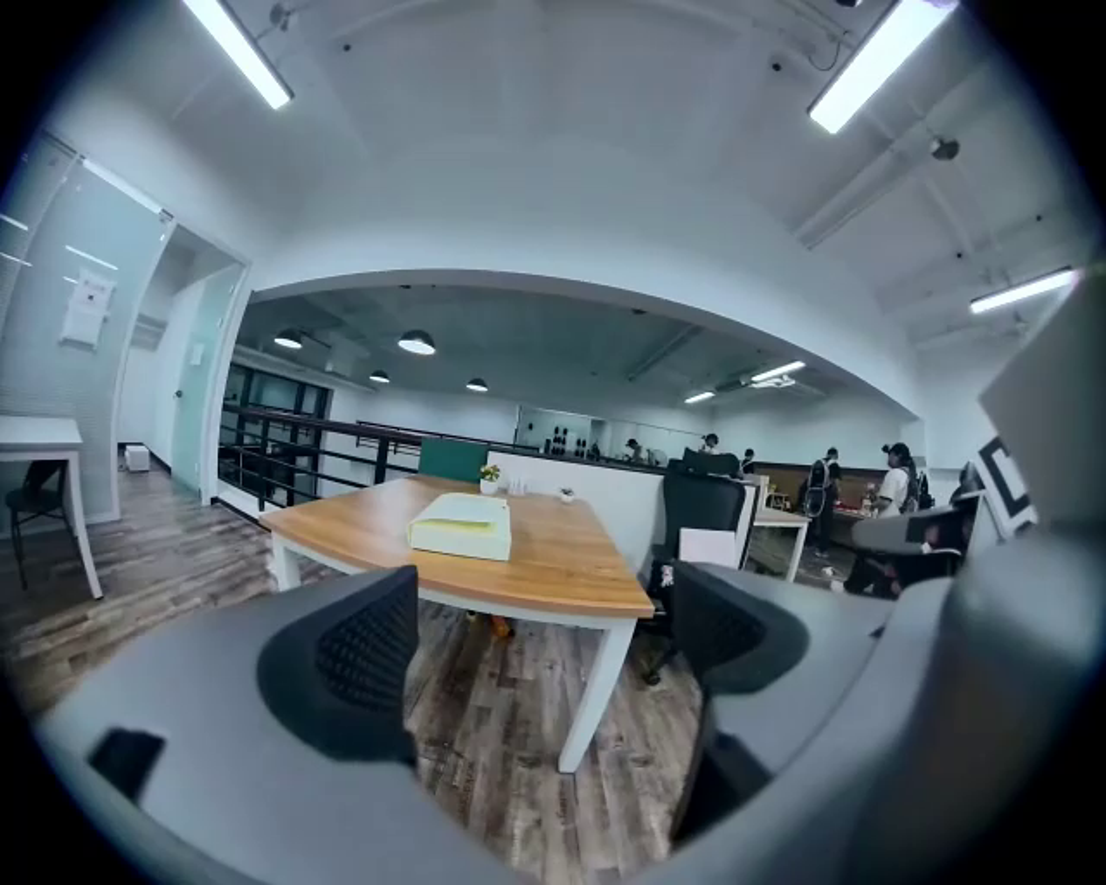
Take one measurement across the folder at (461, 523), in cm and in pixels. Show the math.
Actual size: about 23.4 cm
Edges: (415, 518), (511, 530)
Size in the image = sqrt((511 - 415)^2 + (530 - 518)^2) = 97 px
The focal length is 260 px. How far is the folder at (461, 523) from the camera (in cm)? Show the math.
Depth = focal length * actual size / size in the image = 260 * 23.4 / 97 = 62.7 cm
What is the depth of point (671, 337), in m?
4.309
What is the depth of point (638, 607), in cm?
45.7
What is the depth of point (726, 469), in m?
1.342
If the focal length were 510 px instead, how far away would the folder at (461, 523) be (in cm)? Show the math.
Depth = focal length * actual size / size in the image = 510 * 23.4 / 97 = 123.0 cm
